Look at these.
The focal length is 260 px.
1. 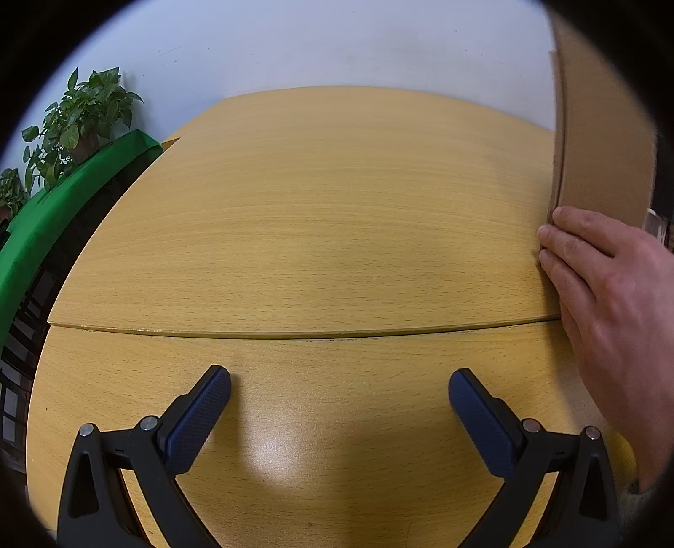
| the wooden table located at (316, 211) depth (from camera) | 18.9 cm |
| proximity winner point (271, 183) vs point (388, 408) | point (388, 408) |
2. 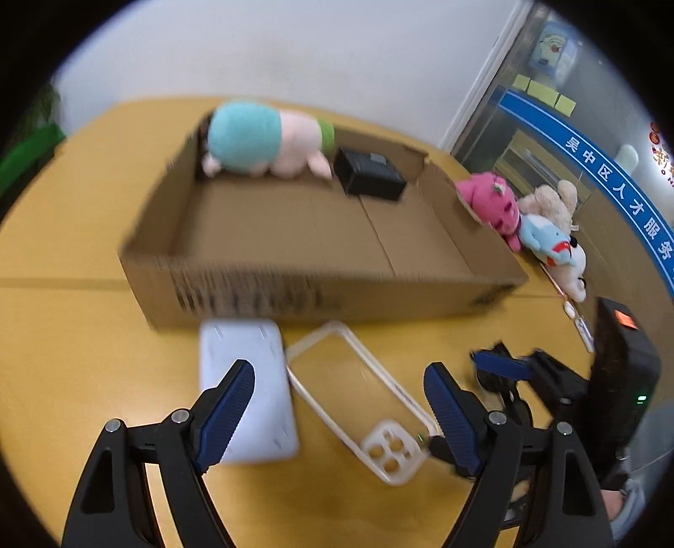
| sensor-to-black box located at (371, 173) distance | 36.4 cm |
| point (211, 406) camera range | 7.9 cm |
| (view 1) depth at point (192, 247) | 16.6 cm |
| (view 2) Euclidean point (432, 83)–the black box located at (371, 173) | 70.4 cm |
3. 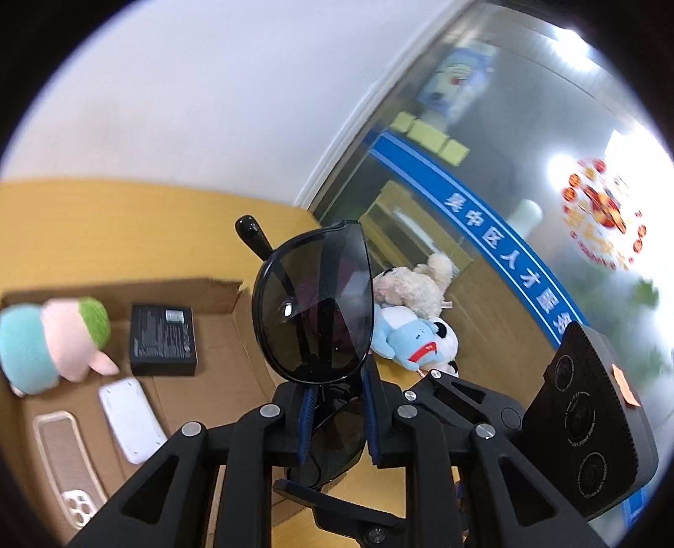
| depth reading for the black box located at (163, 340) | 28.2 cm |
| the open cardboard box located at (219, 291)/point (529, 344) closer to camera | the open cardboard box located at (219, 291) |
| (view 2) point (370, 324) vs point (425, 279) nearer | point (425, 279) |
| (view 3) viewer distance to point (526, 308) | 55.8 cm |
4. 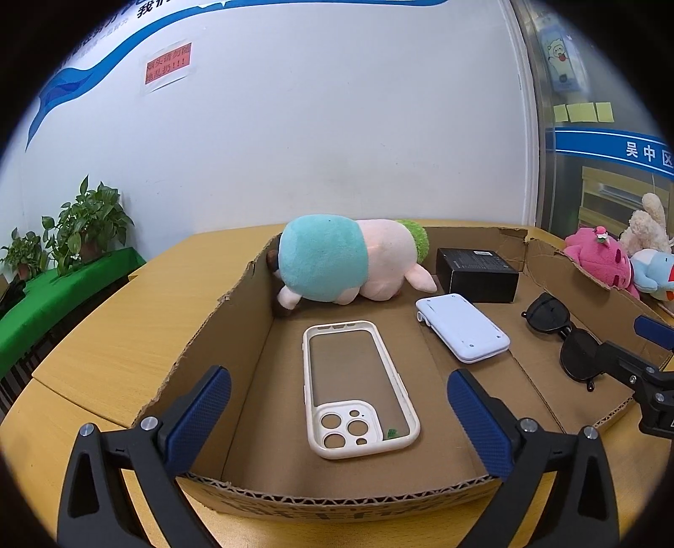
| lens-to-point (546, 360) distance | 19.8 cm |
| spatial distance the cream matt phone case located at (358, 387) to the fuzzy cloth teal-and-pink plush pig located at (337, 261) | 13.2 cm |
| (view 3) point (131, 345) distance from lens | 24.6 cm |
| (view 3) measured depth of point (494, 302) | 62.1 cm |
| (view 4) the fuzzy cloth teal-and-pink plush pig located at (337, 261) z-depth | 27.2 cm |
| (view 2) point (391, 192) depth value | 39.6 cm |
